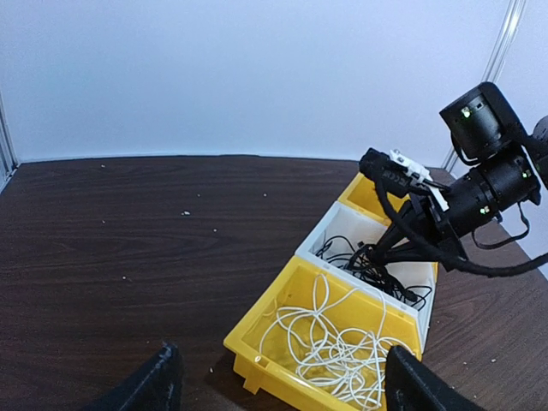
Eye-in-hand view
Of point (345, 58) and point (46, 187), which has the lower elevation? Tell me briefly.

Point (46, 187) is lower.

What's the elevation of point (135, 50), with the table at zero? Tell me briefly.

Its height is 200 mm.

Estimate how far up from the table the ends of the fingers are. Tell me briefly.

The tips are 188 mm up.

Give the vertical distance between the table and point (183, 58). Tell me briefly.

Its height is 184 mm.

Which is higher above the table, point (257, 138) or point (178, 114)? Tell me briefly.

Point (178, 114) is higher.

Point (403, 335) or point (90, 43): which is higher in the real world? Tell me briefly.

Point (90, 43) is higher.

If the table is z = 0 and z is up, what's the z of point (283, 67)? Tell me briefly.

Its height is 184 mm.

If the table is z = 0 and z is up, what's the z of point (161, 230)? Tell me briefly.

It's 0 mm up.

